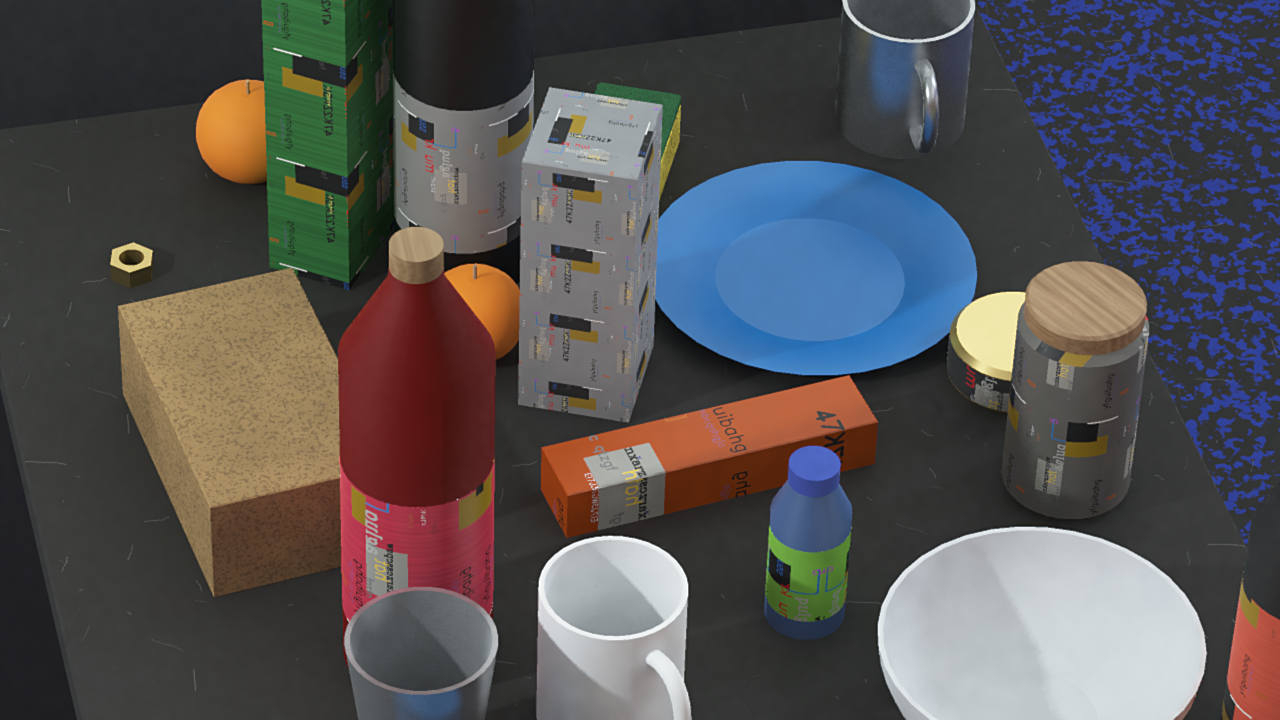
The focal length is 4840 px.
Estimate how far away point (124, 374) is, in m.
3.00
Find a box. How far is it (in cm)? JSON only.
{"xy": [702, 455], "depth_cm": 293.9}
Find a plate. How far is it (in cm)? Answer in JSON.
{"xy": [812, 267], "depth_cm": 312.5}
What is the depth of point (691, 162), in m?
3.21
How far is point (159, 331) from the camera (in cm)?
295.4
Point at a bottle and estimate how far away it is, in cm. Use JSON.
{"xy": [416, 435], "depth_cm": 268.8}
